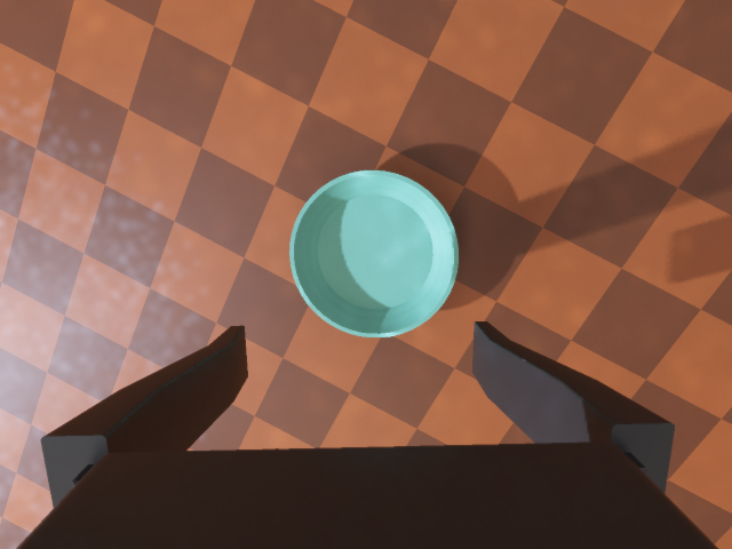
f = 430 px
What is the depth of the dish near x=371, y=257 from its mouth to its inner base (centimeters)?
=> Roughly 1.0 cm.
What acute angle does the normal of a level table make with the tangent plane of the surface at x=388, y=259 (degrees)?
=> Roughly 90°.
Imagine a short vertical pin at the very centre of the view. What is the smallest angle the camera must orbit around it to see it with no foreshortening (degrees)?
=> Roughly 75°.
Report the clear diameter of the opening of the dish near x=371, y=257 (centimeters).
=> Roughly 7.2 cm.
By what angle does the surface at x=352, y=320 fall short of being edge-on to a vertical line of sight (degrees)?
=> Roughly 41°.
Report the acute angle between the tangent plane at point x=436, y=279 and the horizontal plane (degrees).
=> Roughly 46°.
